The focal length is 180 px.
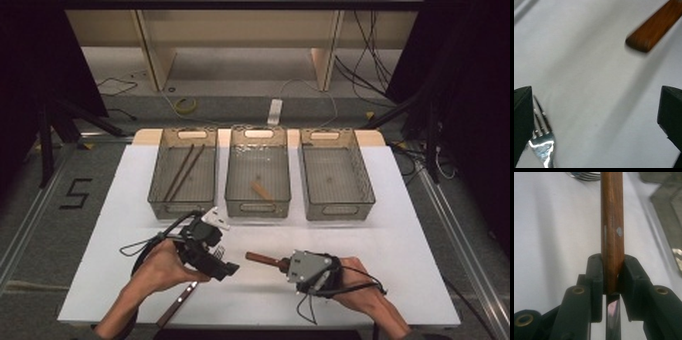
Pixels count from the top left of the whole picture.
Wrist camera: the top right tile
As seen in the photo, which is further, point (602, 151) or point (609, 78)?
point (609, 78)

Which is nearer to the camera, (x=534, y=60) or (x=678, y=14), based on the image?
(x=678, y=14)

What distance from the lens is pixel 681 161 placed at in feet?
0.866

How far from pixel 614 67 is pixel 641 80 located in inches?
1.38

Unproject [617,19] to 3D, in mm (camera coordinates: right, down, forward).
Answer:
(23, -79, 220)

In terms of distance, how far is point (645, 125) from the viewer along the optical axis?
0.194 m

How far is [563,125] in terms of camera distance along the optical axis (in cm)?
17.8

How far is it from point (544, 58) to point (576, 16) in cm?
6.5

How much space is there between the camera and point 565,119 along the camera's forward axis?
180mm

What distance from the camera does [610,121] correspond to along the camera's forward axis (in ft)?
0.618

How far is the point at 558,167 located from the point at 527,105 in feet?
0.351

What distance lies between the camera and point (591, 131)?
182 mm

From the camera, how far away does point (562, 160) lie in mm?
170

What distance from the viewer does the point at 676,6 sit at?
0.429ft

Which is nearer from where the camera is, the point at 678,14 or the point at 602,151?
the point at 678,14

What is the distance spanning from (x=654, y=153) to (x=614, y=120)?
0.174 ft

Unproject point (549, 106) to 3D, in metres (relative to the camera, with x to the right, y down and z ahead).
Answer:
(-0.050, 0.023, 0.180)
